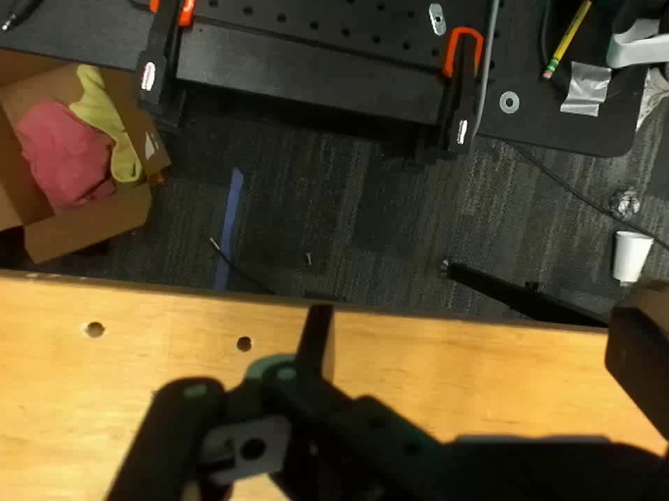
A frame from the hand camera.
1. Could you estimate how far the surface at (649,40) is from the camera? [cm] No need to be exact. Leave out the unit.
34
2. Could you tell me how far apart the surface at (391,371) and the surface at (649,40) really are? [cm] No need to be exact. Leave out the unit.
29
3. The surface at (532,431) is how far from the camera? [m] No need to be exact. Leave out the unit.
0.34
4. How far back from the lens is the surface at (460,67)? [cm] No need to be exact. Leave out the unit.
42
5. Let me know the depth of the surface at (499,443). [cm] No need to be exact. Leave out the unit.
10
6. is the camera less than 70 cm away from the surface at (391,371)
yes
